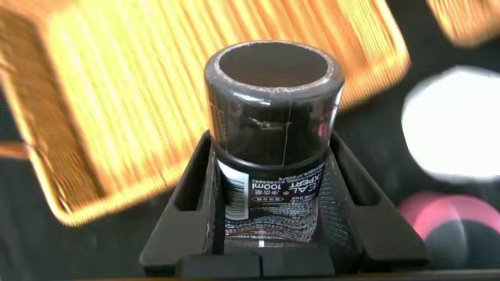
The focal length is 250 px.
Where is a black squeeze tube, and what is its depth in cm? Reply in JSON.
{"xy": [275, 79], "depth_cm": 8.2}
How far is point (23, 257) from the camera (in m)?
0.347
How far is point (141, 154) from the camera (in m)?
0.331
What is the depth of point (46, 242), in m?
0.344
